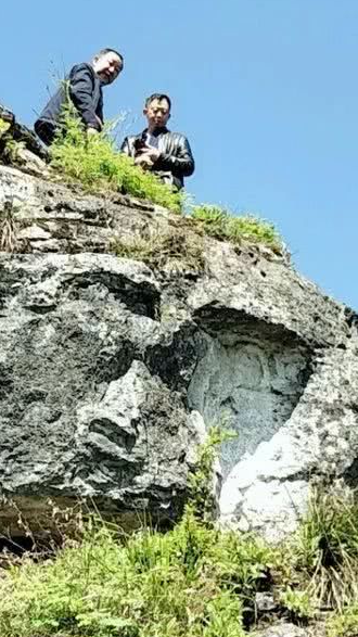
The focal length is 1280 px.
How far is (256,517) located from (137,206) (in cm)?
259

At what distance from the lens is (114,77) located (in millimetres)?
11677

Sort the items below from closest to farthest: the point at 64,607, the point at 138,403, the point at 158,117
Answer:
the point at 64,607
the point at 138,403
the point at 158,117

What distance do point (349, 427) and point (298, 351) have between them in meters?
0.64

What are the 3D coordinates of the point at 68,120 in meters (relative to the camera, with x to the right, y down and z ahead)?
(-0.90, -1.62, 10.48)

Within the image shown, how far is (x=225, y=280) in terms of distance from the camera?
907cm

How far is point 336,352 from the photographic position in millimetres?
9307

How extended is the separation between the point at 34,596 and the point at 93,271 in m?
2.26

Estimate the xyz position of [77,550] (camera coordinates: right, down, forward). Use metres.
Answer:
(-0.60, 1.38, 7.62)

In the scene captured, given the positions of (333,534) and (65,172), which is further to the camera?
(65,172)

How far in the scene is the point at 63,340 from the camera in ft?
27.0

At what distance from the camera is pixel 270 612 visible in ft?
25.5

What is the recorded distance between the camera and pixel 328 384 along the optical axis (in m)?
9.17

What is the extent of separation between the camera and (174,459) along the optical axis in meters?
8.25

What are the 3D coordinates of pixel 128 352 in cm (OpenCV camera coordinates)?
(-33, 22, 832)

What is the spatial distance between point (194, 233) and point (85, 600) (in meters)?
3.29

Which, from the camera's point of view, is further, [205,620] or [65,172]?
[65,172]

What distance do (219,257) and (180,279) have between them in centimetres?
51

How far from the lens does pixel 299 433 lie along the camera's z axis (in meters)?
8.95

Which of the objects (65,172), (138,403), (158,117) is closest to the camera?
(138,403)

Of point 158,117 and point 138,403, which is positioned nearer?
point 138,403

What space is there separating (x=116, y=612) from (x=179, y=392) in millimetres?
1949

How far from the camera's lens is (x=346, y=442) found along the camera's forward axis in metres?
9.00
